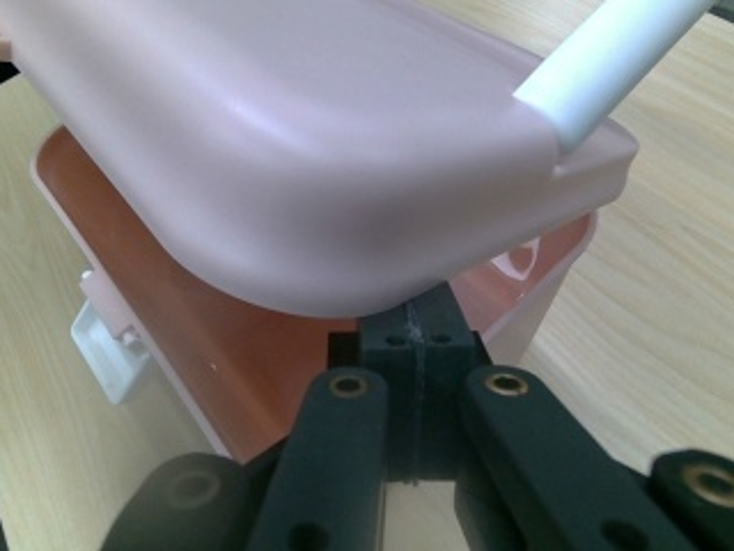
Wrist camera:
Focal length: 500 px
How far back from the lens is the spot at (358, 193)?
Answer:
2.9 inches
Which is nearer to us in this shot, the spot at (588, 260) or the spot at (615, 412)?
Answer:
the spot at (615, 412)
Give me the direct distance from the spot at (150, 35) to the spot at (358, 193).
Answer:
2.0 inches
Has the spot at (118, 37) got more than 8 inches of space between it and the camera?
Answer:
no
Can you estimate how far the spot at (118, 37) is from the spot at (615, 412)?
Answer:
10.8 inches
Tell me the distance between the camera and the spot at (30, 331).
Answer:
13.1 inches
